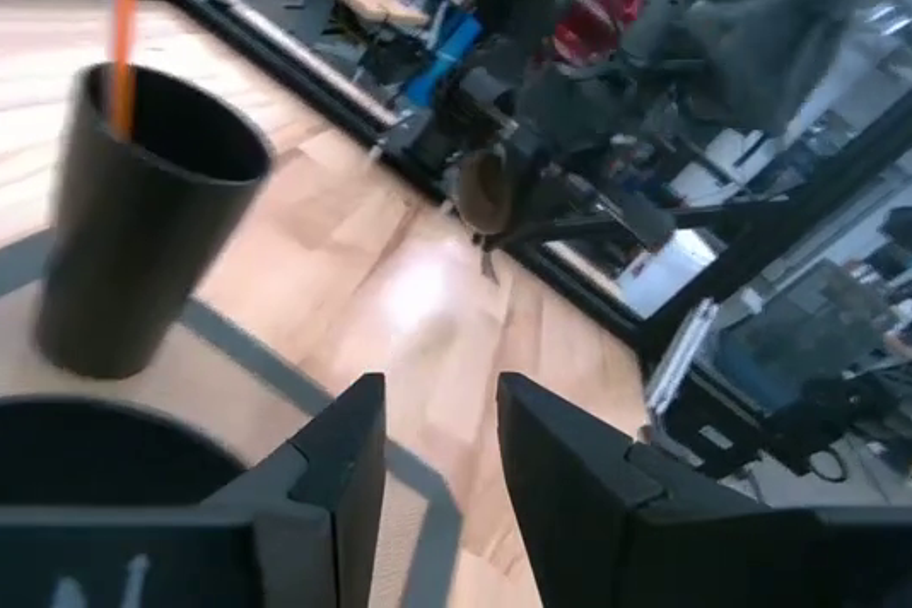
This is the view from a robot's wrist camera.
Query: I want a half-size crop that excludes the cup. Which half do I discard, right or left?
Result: left
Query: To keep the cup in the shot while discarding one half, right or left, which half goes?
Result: right
